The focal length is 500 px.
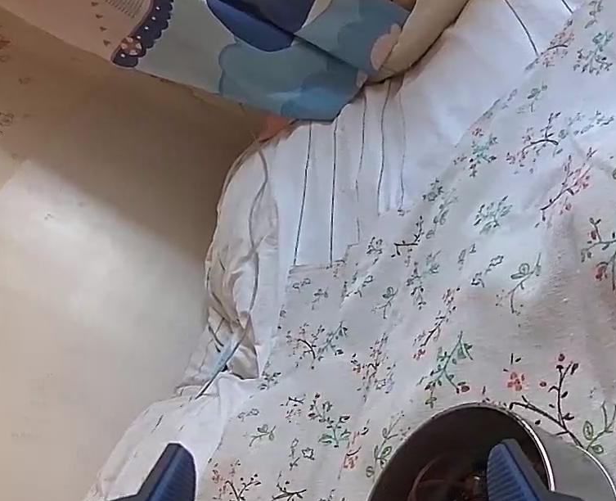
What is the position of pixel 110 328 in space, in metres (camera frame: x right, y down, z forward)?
(-0.381, 0.139, 0.905)

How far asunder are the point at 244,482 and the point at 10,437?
543mm

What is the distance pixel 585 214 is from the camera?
0.205 metres

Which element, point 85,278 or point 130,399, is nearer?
point 130,399

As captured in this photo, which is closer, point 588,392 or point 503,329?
point 588,392

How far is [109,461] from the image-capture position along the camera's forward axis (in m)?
0.658

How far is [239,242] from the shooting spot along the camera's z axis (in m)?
0.833

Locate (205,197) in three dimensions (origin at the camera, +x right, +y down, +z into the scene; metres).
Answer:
(-0.235, -0.125, 1.146)

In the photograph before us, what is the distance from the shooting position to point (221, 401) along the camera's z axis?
619mm

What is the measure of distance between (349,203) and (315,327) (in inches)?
7.42

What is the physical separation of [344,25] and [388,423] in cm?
73.0

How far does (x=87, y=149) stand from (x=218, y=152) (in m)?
0.325

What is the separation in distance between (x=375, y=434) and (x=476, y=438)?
12.0 centimetres

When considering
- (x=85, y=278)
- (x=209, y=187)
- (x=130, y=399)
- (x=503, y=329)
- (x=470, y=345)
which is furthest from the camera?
(x=209, y=187)

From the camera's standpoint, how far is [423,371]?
0.285 meters

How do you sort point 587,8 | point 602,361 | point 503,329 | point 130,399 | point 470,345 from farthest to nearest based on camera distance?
point 130,399, point 587,8, point 470,345, point 503,329, point 602,361

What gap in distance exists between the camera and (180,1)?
33.17 inches

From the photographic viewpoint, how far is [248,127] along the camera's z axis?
129.8 centimetres

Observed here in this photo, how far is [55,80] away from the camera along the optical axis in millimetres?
1164

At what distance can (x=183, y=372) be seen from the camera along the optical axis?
0.914 m

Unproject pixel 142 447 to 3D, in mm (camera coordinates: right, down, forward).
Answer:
(-242, 274, 657)

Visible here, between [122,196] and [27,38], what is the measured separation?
641 millimetres

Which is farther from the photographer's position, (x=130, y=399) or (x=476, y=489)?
(x=130, y=399)
